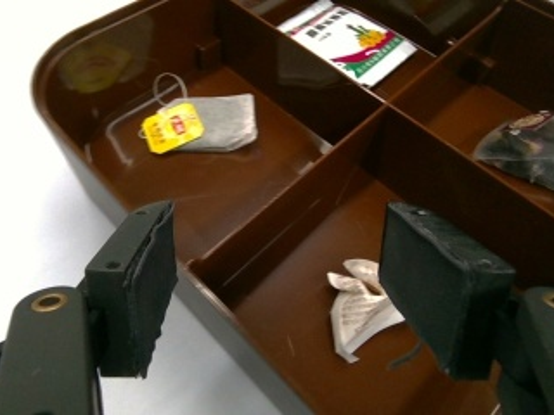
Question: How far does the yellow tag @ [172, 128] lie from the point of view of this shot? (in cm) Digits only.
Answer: 21.2

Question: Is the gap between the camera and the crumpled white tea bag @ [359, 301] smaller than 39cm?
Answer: yes

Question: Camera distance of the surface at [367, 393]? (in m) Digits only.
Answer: 0.163

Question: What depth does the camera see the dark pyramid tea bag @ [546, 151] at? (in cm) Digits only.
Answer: 21.7

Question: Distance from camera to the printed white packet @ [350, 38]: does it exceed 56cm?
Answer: no

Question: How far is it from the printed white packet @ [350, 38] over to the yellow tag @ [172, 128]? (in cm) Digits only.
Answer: 14.6

